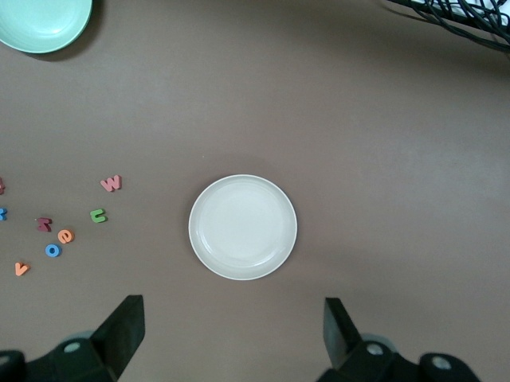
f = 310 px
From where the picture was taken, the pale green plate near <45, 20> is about 53.9 cm away.
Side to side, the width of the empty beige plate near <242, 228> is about 20.1 cm.
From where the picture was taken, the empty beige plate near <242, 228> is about 58.5 cm away.
